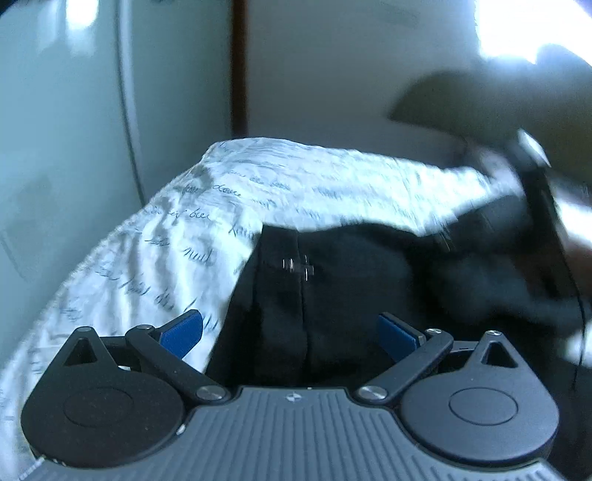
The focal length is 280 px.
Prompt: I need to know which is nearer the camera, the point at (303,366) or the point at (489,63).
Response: point at (303,366)

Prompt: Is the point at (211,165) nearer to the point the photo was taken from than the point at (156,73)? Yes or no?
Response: Yes

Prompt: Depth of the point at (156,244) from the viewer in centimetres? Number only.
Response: 26.8

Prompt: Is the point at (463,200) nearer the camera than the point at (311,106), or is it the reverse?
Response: point at (463,200)

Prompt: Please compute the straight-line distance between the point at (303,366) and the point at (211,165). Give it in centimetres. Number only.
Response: 38.1

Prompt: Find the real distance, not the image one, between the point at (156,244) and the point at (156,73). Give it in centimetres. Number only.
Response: 69.7

